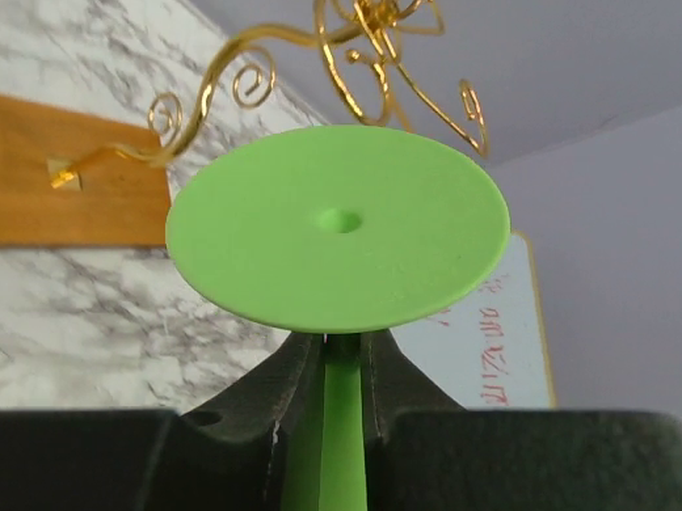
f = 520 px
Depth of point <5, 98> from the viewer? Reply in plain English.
Looks like 40.9 centimetres.
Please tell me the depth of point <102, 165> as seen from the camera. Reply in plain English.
The depth is 46.7 centimetres.
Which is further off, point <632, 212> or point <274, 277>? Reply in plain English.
Point <632, 212>.
